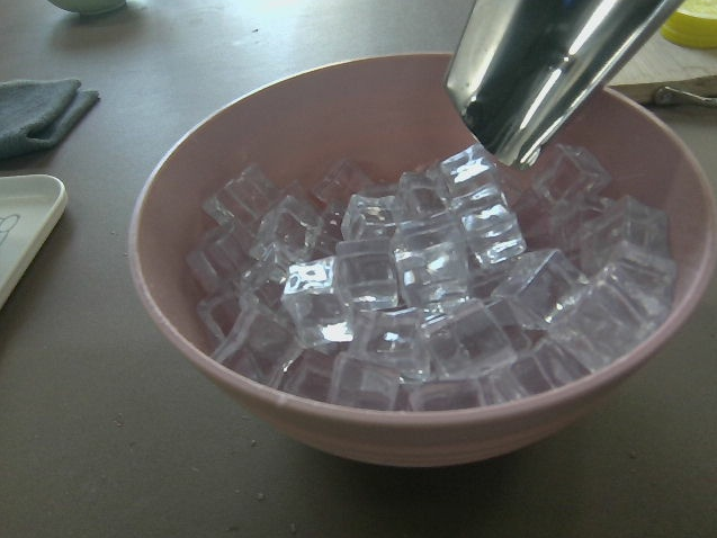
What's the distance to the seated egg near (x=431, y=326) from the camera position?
This image doesn't seem to have a seated egg in it.

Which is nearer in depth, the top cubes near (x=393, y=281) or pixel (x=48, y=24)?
The top cubes near (x=393, y=281)

